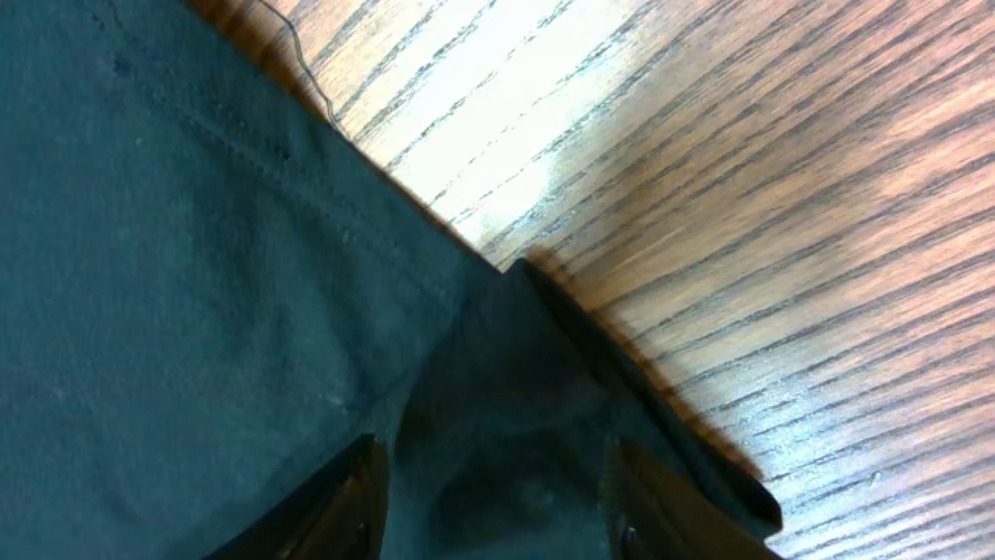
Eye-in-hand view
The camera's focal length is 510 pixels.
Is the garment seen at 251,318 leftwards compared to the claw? Yep.
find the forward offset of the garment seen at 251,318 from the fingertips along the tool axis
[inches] Approx. 1.9in.
